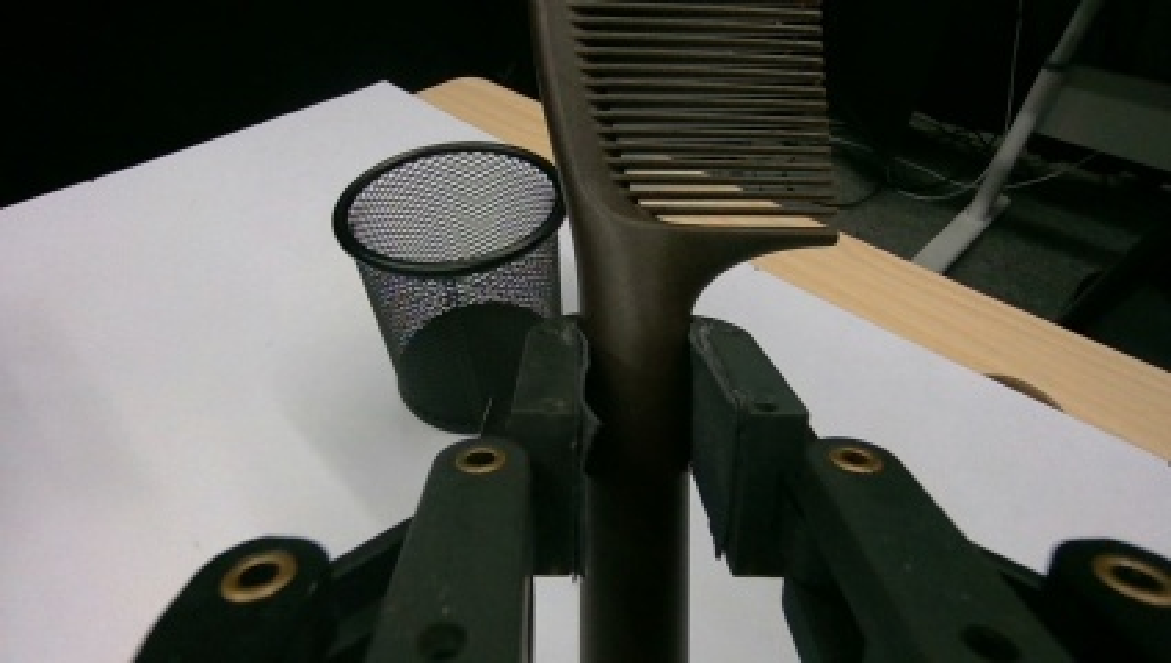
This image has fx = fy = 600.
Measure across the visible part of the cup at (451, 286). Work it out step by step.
Real span ~ 7.8 cm
Opposite edges: (376, 318), (557, 243)
Span in the image = sqrt((557 - 376)**2 + (318 - 243)**2) = 196 px
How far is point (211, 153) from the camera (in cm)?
46.3
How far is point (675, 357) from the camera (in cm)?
9.4
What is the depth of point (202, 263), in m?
0.366
